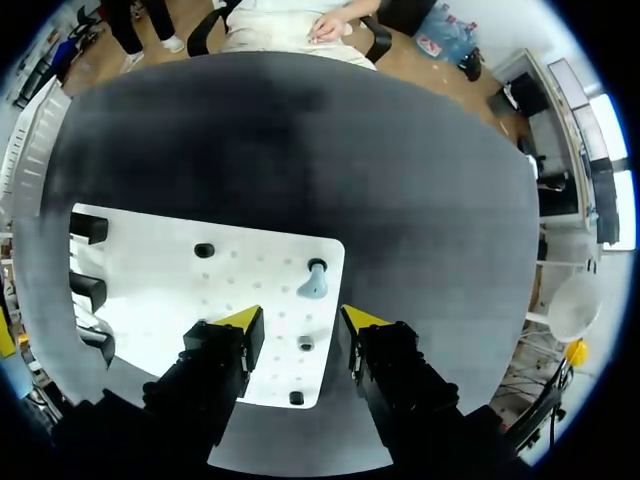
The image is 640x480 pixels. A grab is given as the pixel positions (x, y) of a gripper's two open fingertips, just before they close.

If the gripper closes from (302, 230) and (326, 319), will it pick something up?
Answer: Yes

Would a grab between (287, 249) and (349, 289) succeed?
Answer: Yes

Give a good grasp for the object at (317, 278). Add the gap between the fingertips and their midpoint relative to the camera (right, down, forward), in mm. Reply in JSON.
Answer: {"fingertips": [[292, 262], [336, 291]], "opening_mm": 37, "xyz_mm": [4, 30, 143]}

